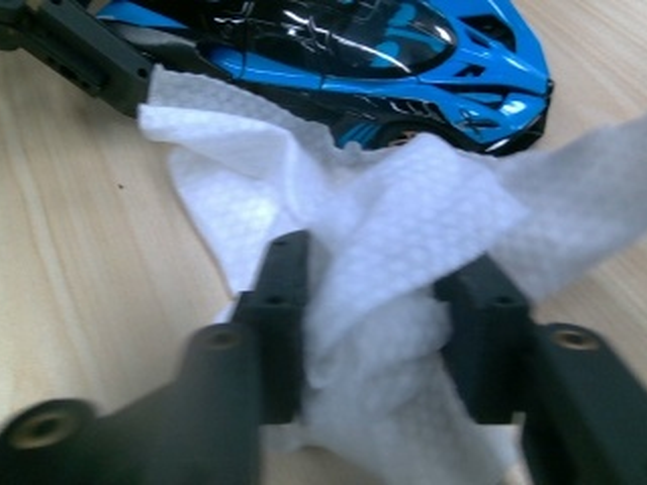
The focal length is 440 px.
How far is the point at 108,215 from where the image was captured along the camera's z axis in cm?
13.3

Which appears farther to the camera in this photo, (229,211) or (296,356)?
(229,211)

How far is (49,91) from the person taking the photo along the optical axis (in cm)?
16.3

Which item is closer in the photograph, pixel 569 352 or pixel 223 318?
pixel 569 352

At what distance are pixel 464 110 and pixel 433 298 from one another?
2.58 inches

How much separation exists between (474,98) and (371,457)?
98 mm

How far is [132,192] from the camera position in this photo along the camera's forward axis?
13.6 cm

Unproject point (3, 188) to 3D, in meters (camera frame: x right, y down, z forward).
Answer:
(-0.102, -0.017, 0.140)

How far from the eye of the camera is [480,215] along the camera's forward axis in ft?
0.28

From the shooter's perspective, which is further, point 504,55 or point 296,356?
point 504,55

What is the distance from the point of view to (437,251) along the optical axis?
82 mm

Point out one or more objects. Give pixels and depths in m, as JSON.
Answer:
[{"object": "car", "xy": [368, 49], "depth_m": 0.126}, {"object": "wipe", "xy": [399, 231], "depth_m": 0.086}]

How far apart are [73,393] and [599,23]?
21.1 centimetres

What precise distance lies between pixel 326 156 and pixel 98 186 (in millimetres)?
75

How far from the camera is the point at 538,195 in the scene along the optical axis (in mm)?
89

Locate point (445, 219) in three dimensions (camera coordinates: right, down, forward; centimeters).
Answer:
(2.4, -0.5, 8.7)

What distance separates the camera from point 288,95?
11.4 cm

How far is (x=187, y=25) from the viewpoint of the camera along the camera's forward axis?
0.427 ft
